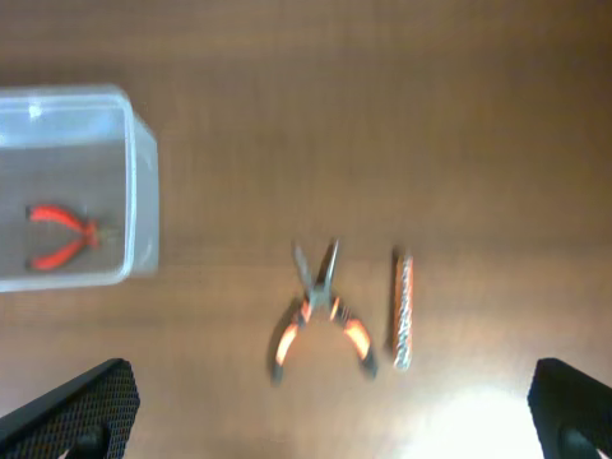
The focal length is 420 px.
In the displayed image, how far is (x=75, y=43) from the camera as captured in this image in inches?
20.86

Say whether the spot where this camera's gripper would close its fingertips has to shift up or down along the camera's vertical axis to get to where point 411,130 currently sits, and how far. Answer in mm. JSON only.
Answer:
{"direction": "up", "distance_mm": 155}

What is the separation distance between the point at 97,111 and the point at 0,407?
34.5cm

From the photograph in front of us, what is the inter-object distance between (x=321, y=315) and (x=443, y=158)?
23.7 cm

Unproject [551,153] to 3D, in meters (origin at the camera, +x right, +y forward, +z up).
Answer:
(0.301, 0.489, 0.093)

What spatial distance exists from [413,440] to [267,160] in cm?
36.1

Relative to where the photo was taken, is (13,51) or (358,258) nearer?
(358,258)

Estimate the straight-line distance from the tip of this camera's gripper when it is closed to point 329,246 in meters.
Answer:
0.389

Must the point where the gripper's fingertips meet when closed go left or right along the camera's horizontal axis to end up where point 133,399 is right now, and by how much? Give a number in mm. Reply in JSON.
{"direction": "left", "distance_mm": 44}

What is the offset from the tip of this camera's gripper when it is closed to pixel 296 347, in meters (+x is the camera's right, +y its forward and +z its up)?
(-0.015, 0.375, -0.099)

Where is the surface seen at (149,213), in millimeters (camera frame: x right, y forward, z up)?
(-170, 462, 17)

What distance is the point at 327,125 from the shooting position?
1.651ft

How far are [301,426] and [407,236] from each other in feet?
0.804

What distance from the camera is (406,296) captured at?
1.531 feet

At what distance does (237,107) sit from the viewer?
0.511 meters

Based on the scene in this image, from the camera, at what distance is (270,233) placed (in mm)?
488

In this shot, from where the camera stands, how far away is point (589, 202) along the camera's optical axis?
479 mm

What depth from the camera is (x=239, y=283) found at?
0.481 metres

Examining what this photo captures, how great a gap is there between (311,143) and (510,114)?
24.9 cm

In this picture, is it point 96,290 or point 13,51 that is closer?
point 96,290

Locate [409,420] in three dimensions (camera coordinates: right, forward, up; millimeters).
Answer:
(116, 454, -212)

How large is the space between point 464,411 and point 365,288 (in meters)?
0.175

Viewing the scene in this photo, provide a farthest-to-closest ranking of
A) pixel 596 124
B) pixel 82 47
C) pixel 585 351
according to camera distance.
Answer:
pixel 82 47
pixel 596 124
pixel 585 351

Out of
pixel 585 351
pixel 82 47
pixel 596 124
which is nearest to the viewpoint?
pixel 585 351

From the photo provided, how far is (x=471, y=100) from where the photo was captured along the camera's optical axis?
19.74 inches

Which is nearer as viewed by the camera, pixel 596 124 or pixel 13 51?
pixel 596 124

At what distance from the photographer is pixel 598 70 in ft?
1.645
